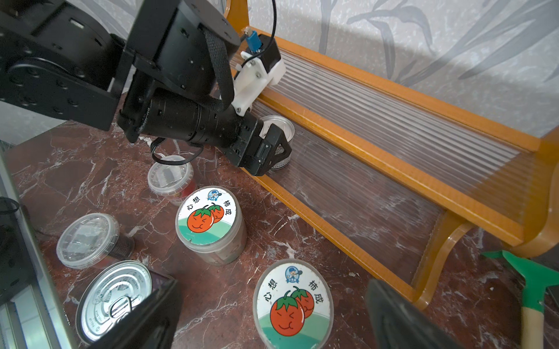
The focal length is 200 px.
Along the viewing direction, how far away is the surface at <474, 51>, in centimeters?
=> It's 38.2 centimeters away.
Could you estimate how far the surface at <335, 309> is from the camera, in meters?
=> About 0.273 meters from the camera.
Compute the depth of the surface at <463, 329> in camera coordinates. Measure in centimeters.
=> Its depth is about 25.8 centimeters.
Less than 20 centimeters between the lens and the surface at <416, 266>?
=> No
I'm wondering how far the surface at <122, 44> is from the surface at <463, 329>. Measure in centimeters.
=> Just about 49.7 centimeters.
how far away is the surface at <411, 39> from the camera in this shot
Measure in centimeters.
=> 43.3 centimeters, roughly.
